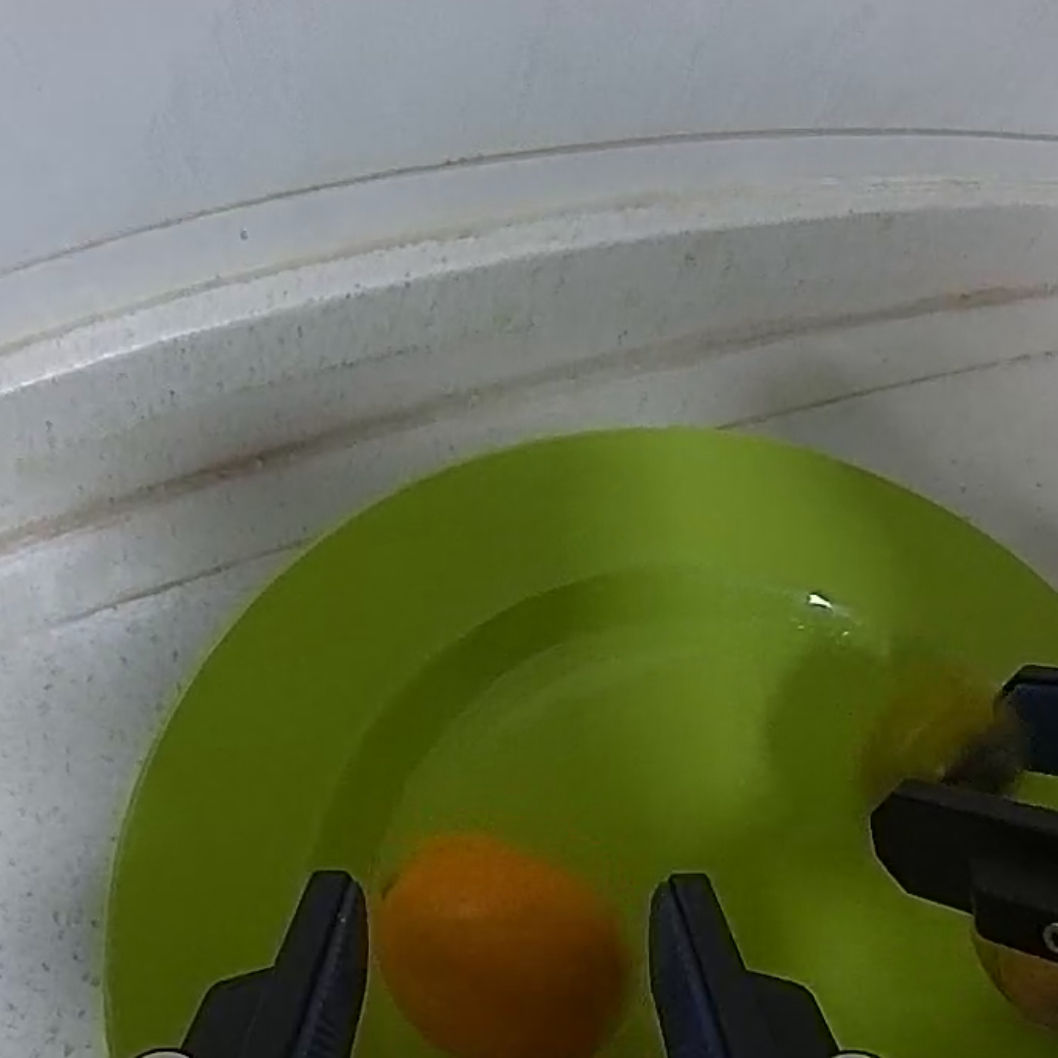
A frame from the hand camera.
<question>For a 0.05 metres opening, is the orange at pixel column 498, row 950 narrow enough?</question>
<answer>Yes</answer>
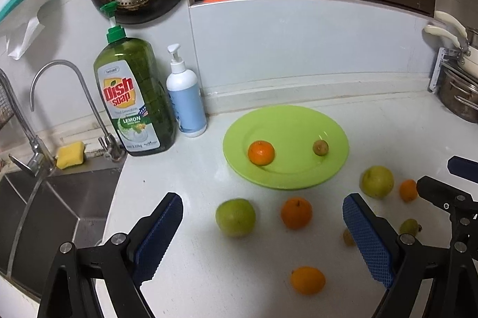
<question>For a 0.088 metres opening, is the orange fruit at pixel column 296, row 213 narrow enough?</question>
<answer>Yes</answer>
